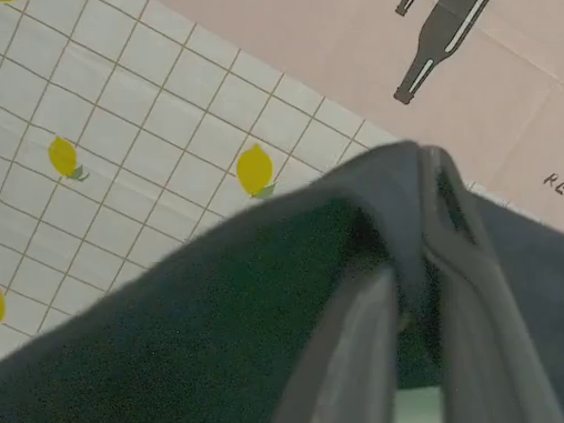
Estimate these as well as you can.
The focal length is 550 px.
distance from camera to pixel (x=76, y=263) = 0.728 m.
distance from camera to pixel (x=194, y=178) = 0.659 m.
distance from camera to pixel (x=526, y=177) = 0.600 m.
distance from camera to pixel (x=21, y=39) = 0.623 m.
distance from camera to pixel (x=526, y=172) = 0.598 m.
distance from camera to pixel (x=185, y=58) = 0.603 m.
